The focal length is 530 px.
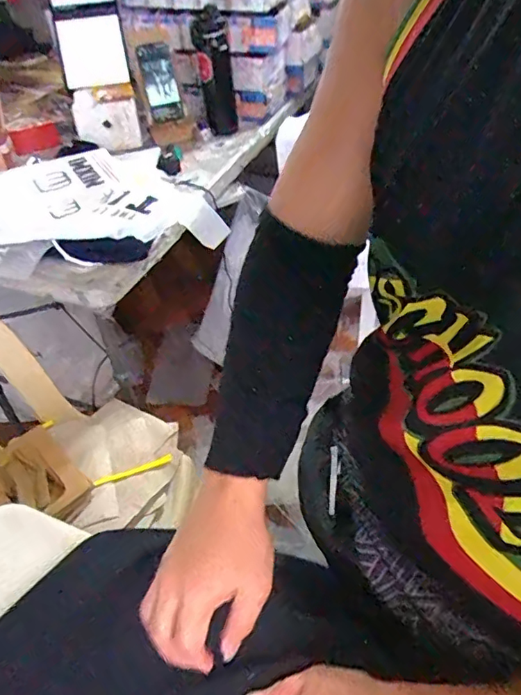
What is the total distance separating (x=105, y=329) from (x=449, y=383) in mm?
890

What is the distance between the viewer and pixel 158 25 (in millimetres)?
1298

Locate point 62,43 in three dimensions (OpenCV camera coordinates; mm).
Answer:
(-491, -753, 1309)

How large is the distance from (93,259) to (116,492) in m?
0.418

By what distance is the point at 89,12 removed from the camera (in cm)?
130.0

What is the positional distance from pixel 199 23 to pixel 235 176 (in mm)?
369

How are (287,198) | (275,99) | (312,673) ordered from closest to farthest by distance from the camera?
(287,198) < (312,673) < (275,99)

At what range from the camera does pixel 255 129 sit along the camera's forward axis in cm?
138.6

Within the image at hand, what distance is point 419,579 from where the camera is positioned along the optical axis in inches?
16.88

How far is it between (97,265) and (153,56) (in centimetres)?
64.1

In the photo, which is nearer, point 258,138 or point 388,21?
point 388,21

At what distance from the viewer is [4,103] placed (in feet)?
4.456

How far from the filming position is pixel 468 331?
26.0 cm

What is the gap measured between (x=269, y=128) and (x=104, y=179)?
0.568 metres

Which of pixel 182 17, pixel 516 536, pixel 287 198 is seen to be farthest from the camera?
pixel 182 17

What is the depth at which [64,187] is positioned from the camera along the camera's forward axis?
3.306 ft

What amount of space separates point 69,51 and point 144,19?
0.210 meters

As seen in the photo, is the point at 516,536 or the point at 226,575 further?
the point at 226,575

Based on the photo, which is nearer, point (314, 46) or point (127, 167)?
point (127, 167)

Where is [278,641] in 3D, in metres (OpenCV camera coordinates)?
(0.017, 0.278, 0.500)

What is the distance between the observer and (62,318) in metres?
1.413

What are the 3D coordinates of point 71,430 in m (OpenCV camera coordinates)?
(-0.385, 0.169, 1.074)

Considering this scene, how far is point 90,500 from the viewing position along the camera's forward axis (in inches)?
35.62
